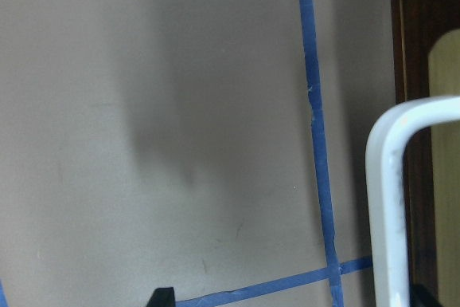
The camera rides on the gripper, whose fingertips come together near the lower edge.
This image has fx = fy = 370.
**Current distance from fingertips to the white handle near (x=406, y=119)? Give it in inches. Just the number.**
3.5

